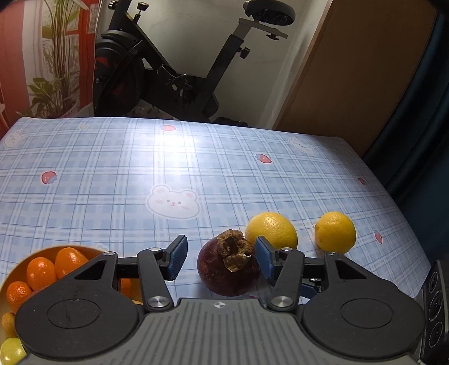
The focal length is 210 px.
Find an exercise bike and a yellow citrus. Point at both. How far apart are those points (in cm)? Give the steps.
Exercise bike: at (122, 80), depth ≈ 86.9 cm
Yellow citrus: at (278, 230), depth ≈ 20.2 cm
Offset across the image ≈ 80.8 cm
Depth offset = 86.9 − 20.2 = 66.7 cm
Distance = √(offset across the image² + depth offset²) = √(80.8² + 66.7²) = 104.8 cm
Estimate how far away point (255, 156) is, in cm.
36.5
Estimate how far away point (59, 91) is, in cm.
60.4
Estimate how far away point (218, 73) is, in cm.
79.9
